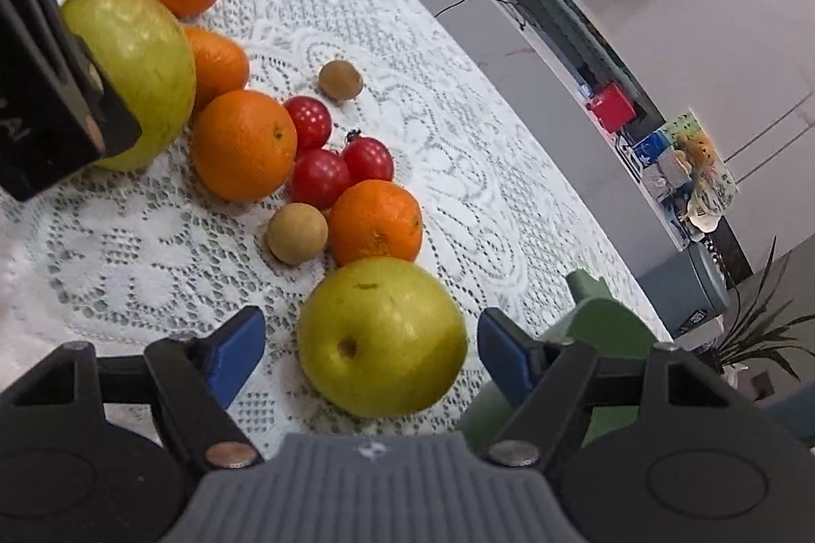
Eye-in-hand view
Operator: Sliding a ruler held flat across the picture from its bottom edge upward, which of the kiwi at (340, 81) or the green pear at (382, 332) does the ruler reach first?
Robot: the green pear
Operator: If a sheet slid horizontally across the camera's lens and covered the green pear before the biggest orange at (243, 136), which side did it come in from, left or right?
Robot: right
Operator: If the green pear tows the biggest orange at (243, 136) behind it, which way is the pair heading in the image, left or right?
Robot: right
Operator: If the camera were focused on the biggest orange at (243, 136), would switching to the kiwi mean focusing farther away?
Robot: yes
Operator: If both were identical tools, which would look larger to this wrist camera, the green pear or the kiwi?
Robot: the green pear
